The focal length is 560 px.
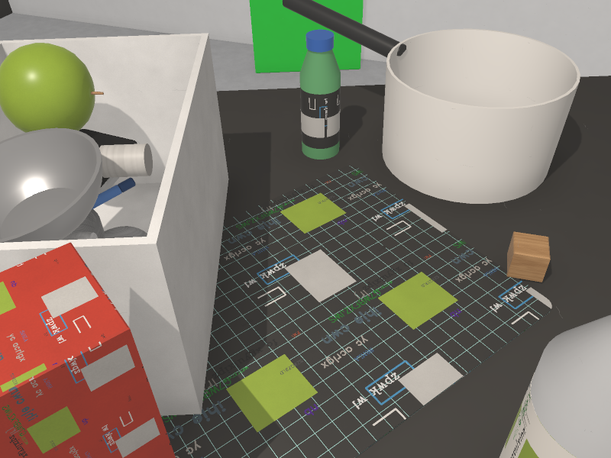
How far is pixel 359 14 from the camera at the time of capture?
8.984 ft

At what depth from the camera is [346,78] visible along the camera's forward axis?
2.849 m

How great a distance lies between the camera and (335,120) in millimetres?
645

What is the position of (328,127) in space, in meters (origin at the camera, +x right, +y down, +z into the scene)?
(0.026, -0.117, 0.644)

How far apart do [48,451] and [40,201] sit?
0.739 feet

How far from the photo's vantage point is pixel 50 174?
1.381 feet

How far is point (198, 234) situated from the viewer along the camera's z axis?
43.4 centimetres

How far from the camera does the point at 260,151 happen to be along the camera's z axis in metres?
0.687

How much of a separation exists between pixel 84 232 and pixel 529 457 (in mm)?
309

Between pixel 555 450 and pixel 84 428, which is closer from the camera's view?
pixel 84 428

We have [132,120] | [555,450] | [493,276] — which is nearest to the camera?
[555,450]

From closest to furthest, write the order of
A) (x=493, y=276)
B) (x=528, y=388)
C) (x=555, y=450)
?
(x=555, y=450)
(x=528, y=388)
(x=493, y=276)

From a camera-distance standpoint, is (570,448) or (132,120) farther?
(132,120)

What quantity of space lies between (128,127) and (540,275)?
0.433 meters

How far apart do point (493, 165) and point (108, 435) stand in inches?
17.54

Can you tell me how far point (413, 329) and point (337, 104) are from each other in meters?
0.287

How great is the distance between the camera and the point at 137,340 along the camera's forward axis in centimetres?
35.5

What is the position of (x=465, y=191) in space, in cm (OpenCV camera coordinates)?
(17.0, -4.0, 59.0)

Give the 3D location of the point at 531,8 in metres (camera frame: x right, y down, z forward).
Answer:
(1.044, -1.019, 2.574)

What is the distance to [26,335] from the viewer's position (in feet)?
0.754

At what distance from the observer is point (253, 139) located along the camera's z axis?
710mm

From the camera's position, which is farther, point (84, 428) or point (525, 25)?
point (525, 25)

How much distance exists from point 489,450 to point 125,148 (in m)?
0.351
